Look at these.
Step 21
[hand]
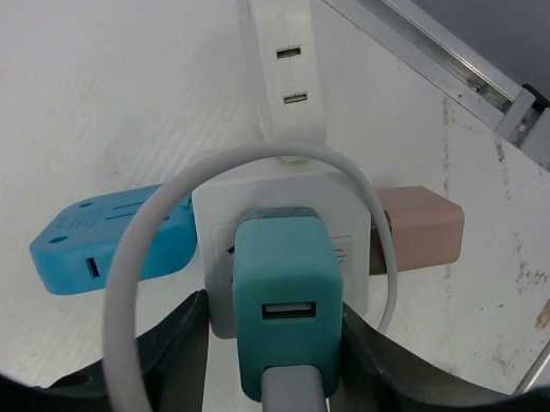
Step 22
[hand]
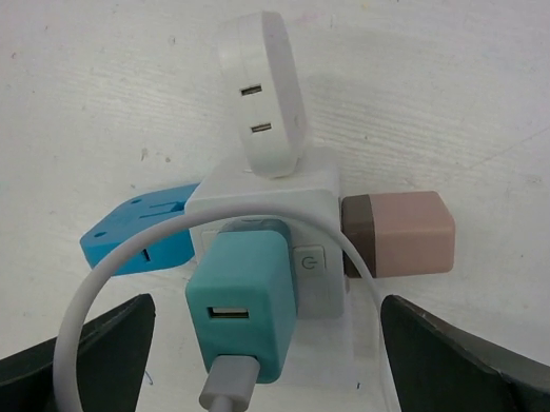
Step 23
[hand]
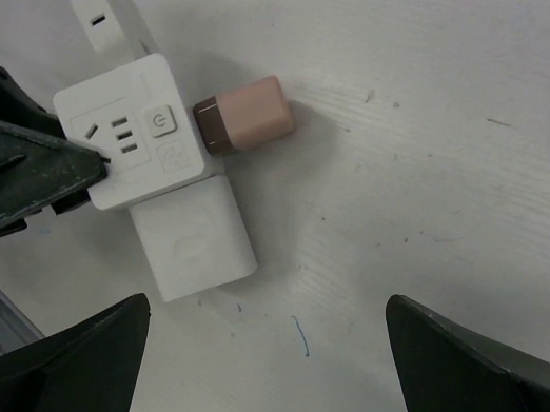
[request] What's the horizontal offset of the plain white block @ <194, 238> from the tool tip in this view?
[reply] Left: 3.9 cm.
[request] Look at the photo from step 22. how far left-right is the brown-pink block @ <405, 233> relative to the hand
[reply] Right: 5.7 cm.
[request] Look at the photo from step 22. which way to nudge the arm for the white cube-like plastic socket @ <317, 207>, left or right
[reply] Right.
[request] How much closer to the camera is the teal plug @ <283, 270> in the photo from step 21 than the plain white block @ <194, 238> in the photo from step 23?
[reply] 11.7 cm.
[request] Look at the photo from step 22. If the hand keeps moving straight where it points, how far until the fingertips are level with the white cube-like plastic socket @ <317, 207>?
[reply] Approximately 3.3 cm.
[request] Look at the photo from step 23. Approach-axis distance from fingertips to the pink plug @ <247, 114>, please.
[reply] Approximately 10.9 cm.
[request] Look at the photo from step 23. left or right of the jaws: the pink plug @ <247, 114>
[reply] Left.
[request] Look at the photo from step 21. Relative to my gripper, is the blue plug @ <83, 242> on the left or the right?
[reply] Left.
